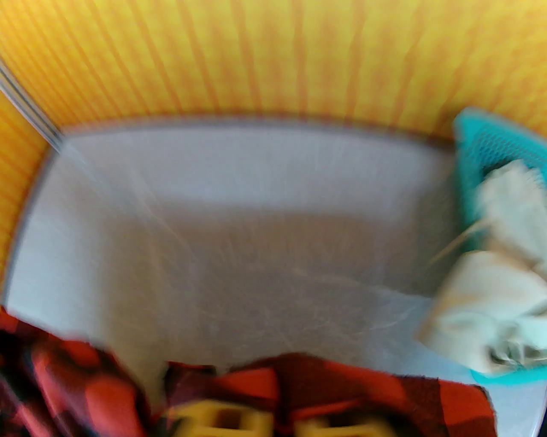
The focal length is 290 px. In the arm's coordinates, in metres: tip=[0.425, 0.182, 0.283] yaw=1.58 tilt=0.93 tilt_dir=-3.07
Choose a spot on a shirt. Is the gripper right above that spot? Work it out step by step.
Shirt: pixel (342, 384)
Going straight down, the gripper lands at: (278, 373)
Gap right in the image ≈ 0.020 m
Gap up in the image ≈ -0.003 m
Image right, in the arm's axes = (cos(yaw), sin(yaw)) = (cos(1.58), sin(1.58)) = (-0.009, 1.000)
Image up, in the arm's axes = (-sin(yaw), cos(yaw)) = (-1.000, -0.009)
Move = gap right × image right + gap up × image up = 0.020 × (-0.009, 1.000) + (-0.003) × (-1.000, -0.009) = (0.003, 0.020) m
New position = tip + move = (0.425, 0.182) + (0.003, 0.020) = (0.428, 0.202) m
Length of the move = √(0.003² + 0.020²) = 0.02022 m
Lined up (within 0.02 m)? 0.02022 ≥ 0.02, so no
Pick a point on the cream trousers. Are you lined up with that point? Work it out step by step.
Cream trousers: pixel (504, 298)
Going straight down, the gripper lands at: (278, 373)
Gap right in the image ≈ 0.188 m
Gap up in the image ≈ 0.029 m
Image right, in the arm's axes = (cos(yaw), sin(yaw)) = (cos(1.58), sin(1.58)) = (-0.009, 1.000)
Image up, in the arm's axes = (-sin(yaw), cos(yaw)) = (-1.000, -0.009)
Move = gap right × image right + gap up × image up = 0.188 × (-0.009, 1.000) + 0.029 × (-1.000, -0.009) = (-0.031, 0.188) m
New position = tip + move = (0.425, 0.182) + (-0.031, 0.188) = (0.394, 0.370) m
Length of the move = √((-0.031)² + 0.188²) = 0.191 m
Lined up (within 0.02 m)? 0.191 ≥ 0.02, so no
